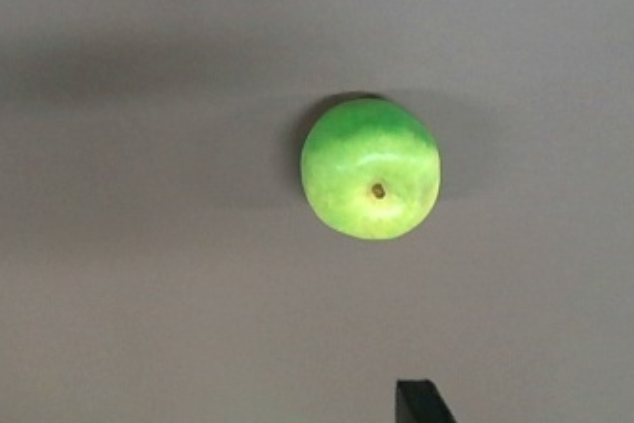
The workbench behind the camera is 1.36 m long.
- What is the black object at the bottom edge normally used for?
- Gripping objects
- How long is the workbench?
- 1.36 m
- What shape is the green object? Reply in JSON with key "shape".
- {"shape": "round"}
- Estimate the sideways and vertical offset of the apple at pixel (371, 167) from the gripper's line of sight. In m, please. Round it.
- right by 0.09 m / up by 0.01 m
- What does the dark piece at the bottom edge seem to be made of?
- Black plastic or rubber
